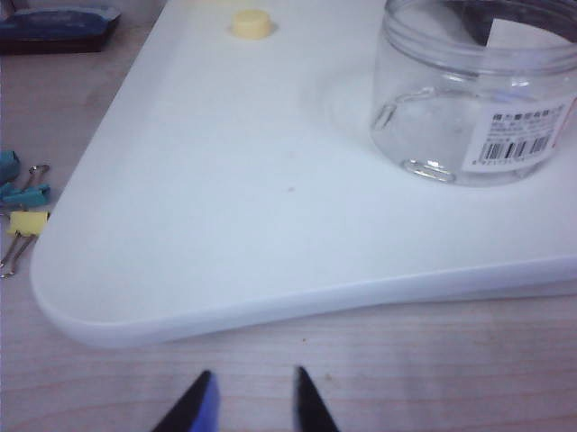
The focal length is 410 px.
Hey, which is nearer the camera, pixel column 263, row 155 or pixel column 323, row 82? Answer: pixel column 263, row 155
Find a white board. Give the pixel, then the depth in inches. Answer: column 225, row 225, 8 inches
